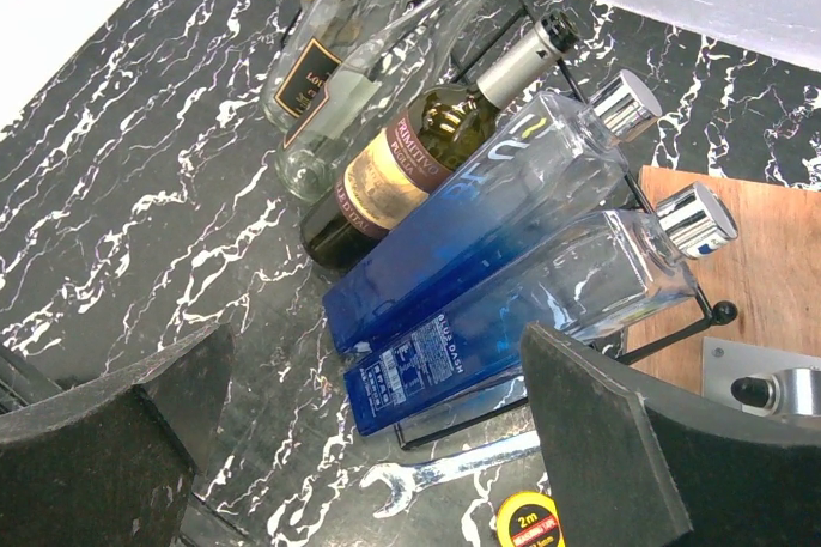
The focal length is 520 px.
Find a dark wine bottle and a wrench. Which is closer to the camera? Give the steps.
Dark wine bottle: at (443, 127), depth ≈ 39.0 cm
Wrench: at (408, 480), depth ≈ 45.2 cm
Compare the depths: 39.0 < 45.2
Closer: dark wine bottle
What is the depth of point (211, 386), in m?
0.13
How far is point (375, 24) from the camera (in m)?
0.46
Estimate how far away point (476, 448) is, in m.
0.46
